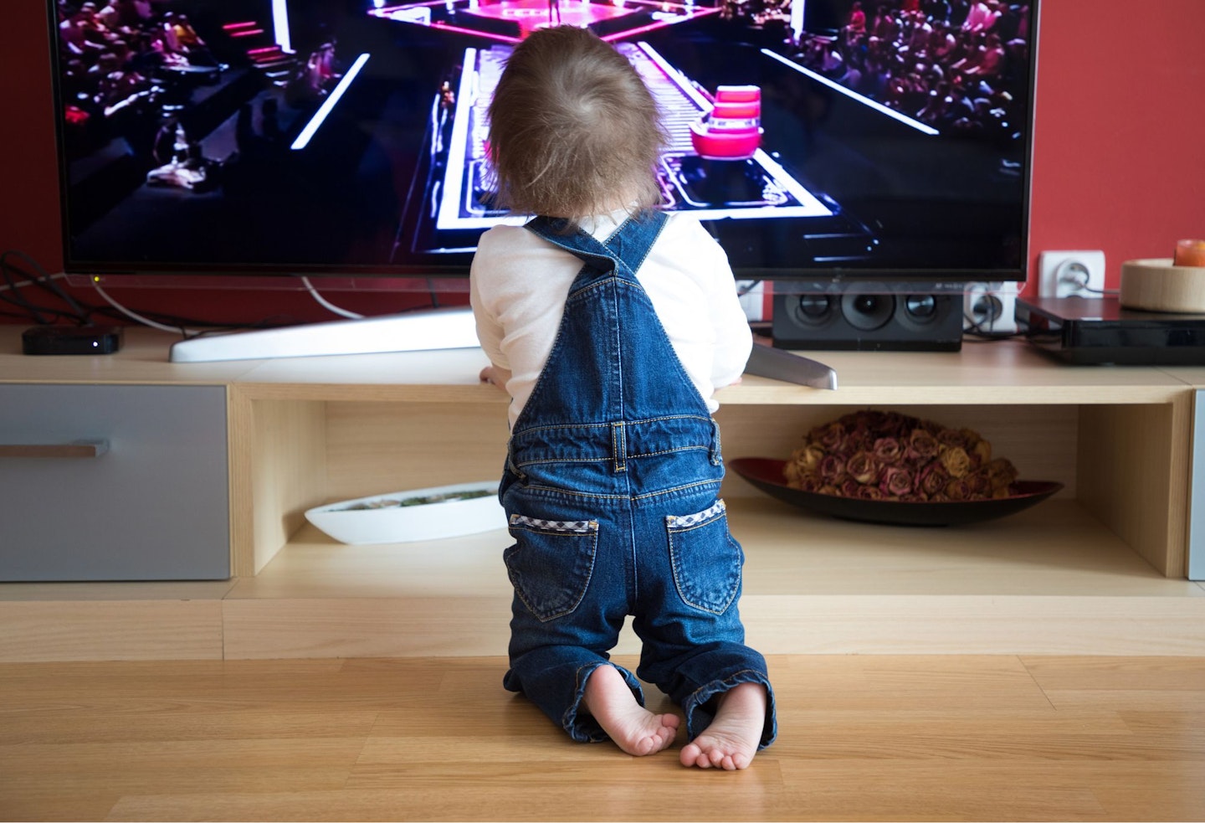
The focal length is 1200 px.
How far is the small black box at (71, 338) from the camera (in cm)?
177.5
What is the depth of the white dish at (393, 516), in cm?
184.0
